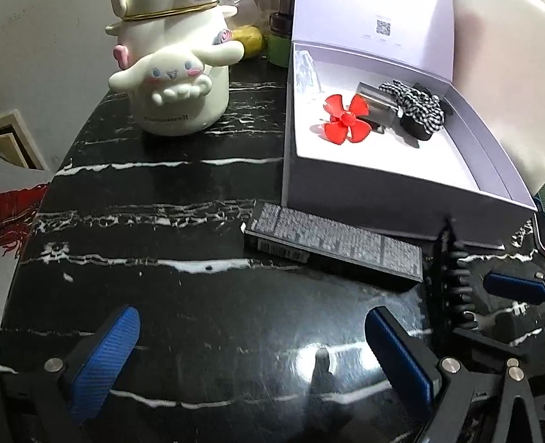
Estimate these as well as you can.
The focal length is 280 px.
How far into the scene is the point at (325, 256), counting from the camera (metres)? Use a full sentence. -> The estimated depth of the point at (325, 256) from the camera is 0.159 meters.
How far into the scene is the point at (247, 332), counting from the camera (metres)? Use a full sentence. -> The estimated depth of the point at (247, 332) from the camera is 0.145 meters.
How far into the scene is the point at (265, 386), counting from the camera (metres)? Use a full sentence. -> The estimated depth of the point at (265, 386) from the camera is 0.128 meters.
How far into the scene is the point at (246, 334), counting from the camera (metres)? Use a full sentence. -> The estimated depth of the point at (246, 334) from the camera is 0.144 meters.
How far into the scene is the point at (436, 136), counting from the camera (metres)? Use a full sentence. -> The estimated depth of the point at (436, 136) from the camera is 0.287 meters.
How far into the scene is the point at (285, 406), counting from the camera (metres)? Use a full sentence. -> The estimated depth of the point at (285, 406) from the camera is 0.122 meters.
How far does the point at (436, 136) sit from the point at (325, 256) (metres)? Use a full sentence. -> As the crow flies, the point at (325, 256) to the point at (436, 136) is 0.251 meters.
